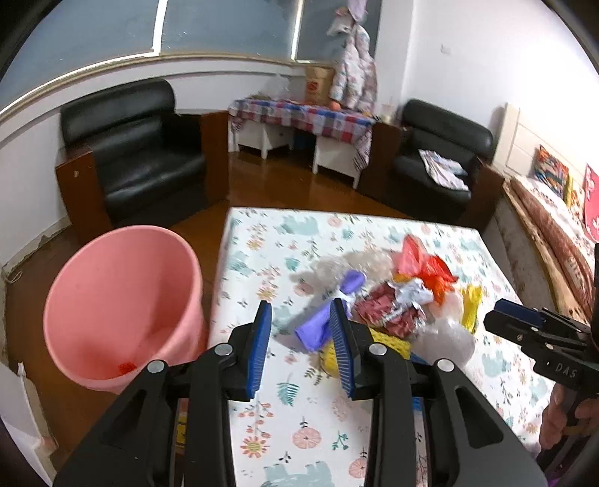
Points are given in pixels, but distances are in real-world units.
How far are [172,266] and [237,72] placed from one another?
6.776 feet

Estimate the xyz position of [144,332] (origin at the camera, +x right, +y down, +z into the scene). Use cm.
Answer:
(-28.6, 15.7, 33.2)

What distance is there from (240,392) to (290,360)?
15.1cm

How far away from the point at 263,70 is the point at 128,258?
2271 millimetres

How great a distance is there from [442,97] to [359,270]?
6.654 feet

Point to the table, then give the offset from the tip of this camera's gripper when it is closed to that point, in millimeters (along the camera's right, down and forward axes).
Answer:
(261,240), offset (-54, -44, 192)

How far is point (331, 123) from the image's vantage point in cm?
142.8

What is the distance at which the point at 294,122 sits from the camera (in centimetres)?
156.8

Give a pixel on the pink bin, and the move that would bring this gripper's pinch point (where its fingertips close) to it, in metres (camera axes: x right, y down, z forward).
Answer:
(123, 307), offset (-0.290, 0.065, 0.156)

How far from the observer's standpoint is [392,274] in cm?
30.7

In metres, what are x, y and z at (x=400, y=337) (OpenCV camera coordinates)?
(0.105, 0.094, 0.212)

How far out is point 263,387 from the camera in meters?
0.177

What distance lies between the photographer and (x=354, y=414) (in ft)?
0.536

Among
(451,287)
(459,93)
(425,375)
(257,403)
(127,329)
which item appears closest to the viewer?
(425,375)

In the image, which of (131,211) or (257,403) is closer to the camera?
(257,403)

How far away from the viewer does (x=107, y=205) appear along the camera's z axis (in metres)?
0.679

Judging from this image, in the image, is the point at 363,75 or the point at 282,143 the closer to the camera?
the point at 363,75

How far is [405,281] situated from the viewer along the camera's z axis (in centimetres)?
25.0

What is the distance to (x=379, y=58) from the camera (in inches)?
54.40
